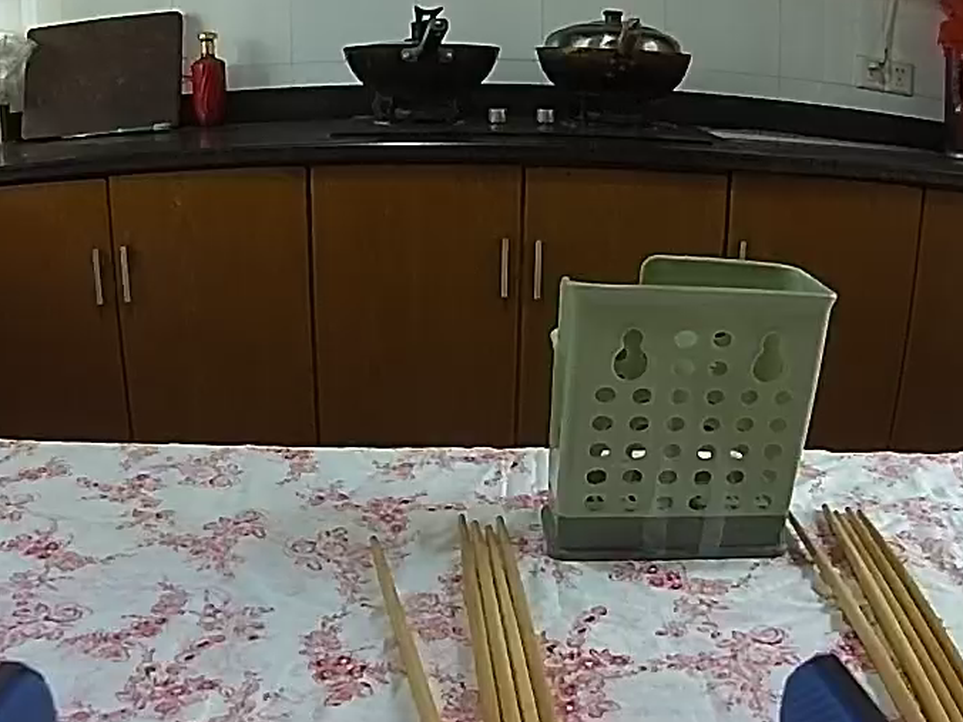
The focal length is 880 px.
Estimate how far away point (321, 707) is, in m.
0.327
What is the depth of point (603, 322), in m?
0.385
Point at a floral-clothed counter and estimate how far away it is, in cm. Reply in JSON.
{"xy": [174, 611], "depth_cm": 38.2}
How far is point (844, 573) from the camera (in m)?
0.416
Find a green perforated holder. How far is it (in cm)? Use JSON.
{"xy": [678, 409], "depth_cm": 40.2}
